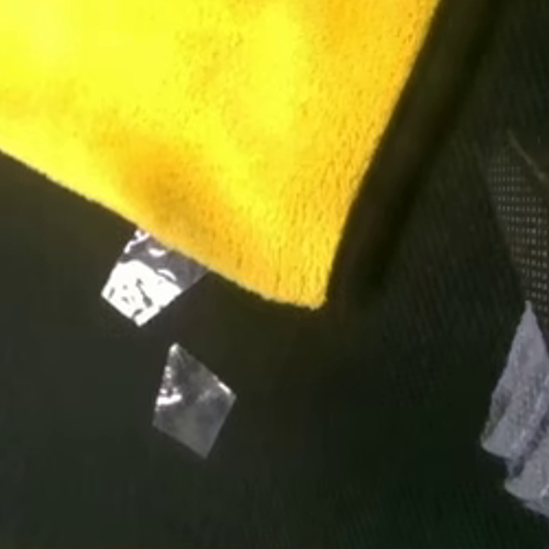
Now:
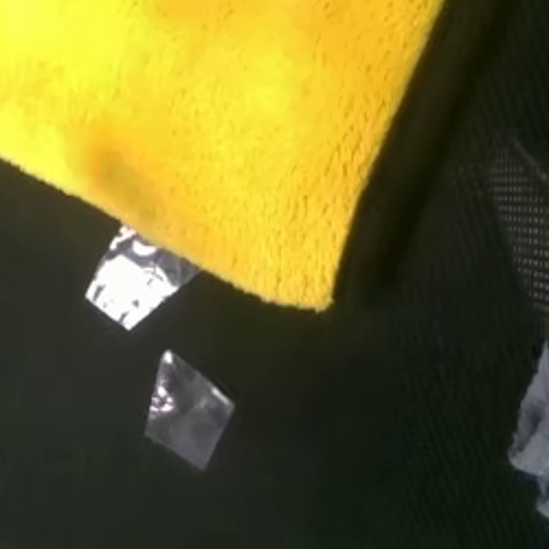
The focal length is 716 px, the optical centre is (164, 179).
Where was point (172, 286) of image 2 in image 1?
[181, 286]
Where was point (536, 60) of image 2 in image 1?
[507, 88]
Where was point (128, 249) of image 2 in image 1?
[141, 251]
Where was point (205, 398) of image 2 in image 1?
[208, 389]
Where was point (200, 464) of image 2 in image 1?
[203, 452]
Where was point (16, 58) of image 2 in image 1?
[46, 77]
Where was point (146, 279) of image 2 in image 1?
[157, 280]
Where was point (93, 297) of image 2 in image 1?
[108, 296]
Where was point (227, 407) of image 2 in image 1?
[228, 397]
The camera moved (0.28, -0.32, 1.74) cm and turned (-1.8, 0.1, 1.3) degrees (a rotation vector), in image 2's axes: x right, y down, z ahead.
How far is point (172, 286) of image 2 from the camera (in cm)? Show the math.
Same point in image 1: (181, 286)
Lens distortion: small
Without the rotation = (181, 286) rotated by (1.8, -0.1, -1.3) degrees = (182, 263)
Shift in y = 263 - 286 = -23 px
Pixels from centre = 263 - 179 = 84 px
Depth = (focal length * move down - pixels from centre * move ahead) / shift = (716 * (-0.32) - 84 * 1.74) / (-23) = (-229.12 - 146.16) / (-23) = -375.28 / (-23) = 16.3 cm
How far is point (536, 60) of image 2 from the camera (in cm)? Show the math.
Same point in image 1: (507, 88)
Lens distortion: small
Without the rotation = (507, 88) rotated by (1.8, -0.1, -1.3) degrees = (505, 57)
Shift in x = 505 - 536 = -31 px
Pixels from centre = 505 - 164 = 341 px
Depth = (focal length * move right - pixels from centre * move ahead) / shift = (716 * 0.28 - 341 * 1.74) / (-31) = (200.48 - 593.34) / (-31) = -392.86 / (-31) = 12.7 cm
